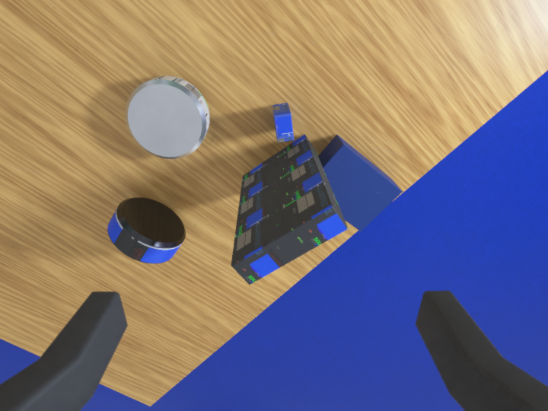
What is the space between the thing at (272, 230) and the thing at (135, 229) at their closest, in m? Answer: Approx. 0.093 m.
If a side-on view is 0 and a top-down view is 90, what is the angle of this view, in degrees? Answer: Approx. 62°.
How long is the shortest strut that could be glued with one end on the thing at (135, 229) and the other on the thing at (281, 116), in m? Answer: Approx. 0.163 m.
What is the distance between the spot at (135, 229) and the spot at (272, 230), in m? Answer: Approx. 0.180 m.
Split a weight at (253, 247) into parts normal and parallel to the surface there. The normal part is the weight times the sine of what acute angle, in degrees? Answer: Approx. 1°.
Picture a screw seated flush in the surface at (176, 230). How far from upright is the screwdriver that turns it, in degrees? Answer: Approx. 90°.
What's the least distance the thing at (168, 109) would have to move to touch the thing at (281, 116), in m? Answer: Approx. 0.072 m.
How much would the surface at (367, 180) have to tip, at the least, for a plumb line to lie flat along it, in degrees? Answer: Approx. 90°.
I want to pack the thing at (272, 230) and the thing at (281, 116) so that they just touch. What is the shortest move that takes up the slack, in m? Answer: Approx. 0.017 m.
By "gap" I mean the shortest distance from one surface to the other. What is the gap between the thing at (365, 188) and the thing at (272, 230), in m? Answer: Approx. 0.007 m.
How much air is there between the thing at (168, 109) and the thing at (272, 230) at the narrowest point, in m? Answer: Approx. 0.066 m.
